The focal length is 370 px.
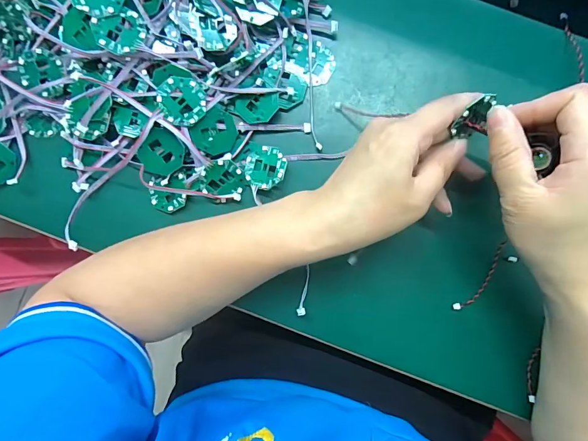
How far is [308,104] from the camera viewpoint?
298mm

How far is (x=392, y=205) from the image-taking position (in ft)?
0.69

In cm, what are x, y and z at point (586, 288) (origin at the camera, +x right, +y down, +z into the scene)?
(16.3, 3.8, 19.8)

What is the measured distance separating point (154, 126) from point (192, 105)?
32mm

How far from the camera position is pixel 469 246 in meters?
0.29

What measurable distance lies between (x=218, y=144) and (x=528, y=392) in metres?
0.31

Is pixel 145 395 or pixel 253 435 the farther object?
pixel 145 395

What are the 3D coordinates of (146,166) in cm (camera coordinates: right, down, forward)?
(-11.4, -4.2, 29.0)

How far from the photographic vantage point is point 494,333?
288mm

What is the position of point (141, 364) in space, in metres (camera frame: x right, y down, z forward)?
(-0.100, 0.094, 0.245)

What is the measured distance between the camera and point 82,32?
0.27 metres

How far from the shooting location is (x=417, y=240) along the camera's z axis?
0.30 metres

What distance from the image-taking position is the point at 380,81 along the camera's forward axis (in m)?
0.29

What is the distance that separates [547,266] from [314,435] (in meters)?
0.17

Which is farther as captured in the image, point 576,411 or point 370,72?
point 370,72

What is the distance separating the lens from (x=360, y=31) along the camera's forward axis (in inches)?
11.40

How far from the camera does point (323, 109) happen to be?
11.57 inches

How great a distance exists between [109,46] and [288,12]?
0.13 m

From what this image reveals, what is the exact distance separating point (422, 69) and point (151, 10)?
20.8 cm

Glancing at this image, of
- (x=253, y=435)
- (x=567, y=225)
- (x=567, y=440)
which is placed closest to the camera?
(x=567, y=225)

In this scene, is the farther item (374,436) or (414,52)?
(414,52)

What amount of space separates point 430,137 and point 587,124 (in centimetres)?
7.6

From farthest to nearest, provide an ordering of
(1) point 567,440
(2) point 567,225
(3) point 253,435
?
(1) point 567,440 > (3) point 253,435 > (2) point 567,225
